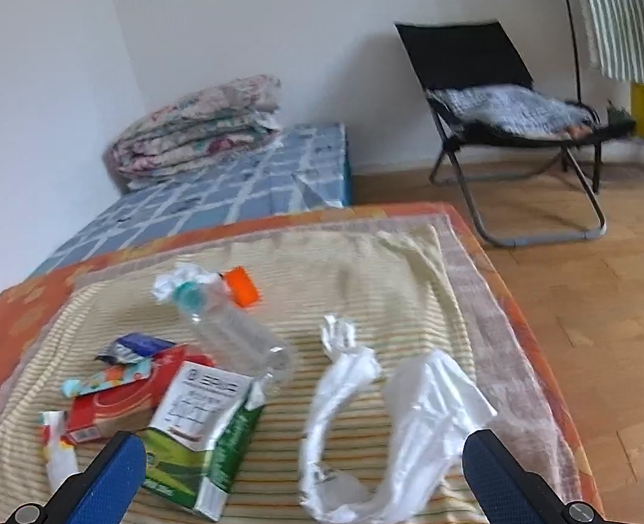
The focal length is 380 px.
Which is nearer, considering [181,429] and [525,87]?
[181,429]

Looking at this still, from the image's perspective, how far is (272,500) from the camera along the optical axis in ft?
0.716

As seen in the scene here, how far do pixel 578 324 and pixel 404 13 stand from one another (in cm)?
157.3

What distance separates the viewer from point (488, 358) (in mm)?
306

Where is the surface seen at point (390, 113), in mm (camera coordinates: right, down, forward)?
(340, -744, 1761)

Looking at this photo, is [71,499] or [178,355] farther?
[178,355]

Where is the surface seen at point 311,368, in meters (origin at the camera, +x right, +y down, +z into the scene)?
(-0.009, 0.094, 0.326)

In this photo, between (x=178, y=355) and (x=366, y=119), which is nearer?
(x=178, y=355)

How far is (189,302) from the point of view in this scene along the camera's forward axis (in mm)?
404

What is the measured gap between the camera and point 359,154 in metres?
1.874

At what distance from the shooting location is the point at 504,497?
70mm

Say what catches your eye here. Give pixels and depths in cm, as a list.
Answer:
- white plastic bag [427, 427]: 20.4 cm
- orange cap [241, 286]: 40.4 cm
- green milk carton [203, 443]: 21.9 cm
- black folding chair [468, 59]: 137.7 cm

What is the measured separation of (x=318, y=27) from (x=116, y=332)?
5.606ft

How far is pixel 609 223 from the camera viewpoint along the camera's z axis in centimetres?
109.4

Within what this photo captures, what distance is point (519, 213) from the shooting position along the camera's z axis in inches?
49.07

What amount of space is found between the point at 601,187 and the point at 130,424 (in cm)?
190.8

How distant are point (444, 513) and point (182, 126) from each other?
152.3cm

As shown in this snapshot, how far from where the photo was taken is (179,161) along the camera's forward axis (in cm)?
144.9
